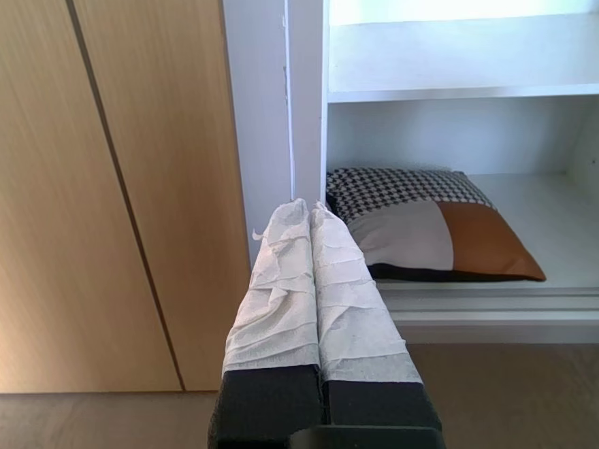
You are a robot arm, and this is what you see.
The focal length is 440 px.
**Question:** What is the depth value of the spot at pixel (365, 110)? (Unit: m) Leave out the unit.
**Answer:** 1.27

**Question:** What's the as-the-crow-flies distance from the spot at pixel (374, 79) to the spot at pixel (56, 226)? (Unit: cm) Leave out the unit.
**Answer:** 59

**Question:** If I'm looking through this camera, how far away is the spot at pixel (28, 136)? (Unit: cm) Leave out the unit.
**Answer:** 53

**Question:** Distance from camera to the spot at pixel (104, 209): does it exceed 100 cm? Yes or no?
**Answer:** No

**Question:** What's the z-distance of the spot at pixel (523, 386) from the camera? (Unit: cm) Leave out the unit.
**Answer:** 91

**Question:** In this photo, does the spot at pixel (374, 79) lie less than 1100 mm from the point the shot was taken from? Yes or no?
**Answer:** Yes

